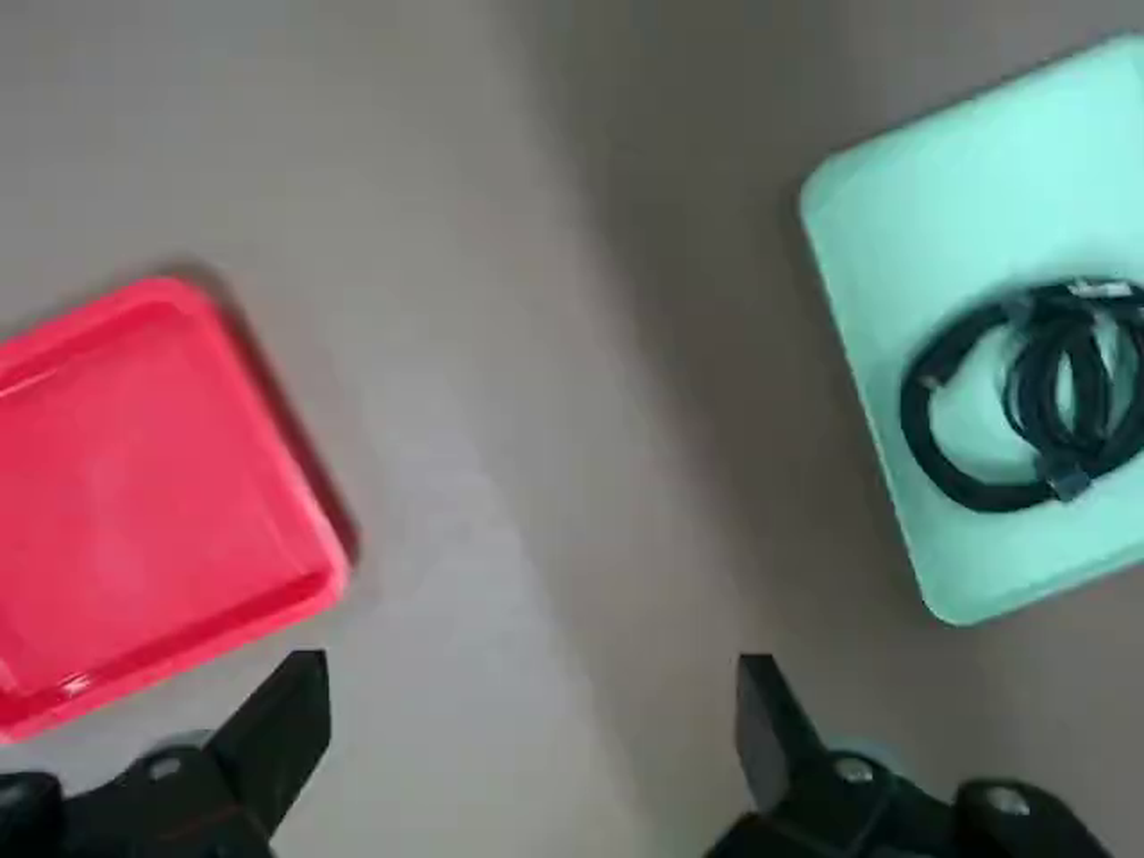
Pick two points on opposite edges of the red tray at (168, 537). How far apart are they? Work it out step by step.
True span ≈ 27.5 cm
Edges: (35, 329), (183, 670)
Span in pixels = √((183 − 35)² + (670 − 329)²) = 372 px
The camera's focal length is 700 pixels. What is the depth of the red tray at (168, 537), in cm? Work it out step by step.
Depth = focal length × true span ÷ span in pixels = 700 × 27.5 ÷ 372 = 51.7 cm
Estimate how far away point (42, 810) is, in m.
0.09
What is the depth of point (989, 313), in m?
0.50
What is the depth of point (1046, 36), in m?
0.48
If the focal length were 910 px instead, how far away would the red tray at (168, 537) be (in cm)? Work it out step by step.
Depth = focal length × true span ÷ span in pixels = 910 × 27.5 ÷ 372 = 67.3 cm
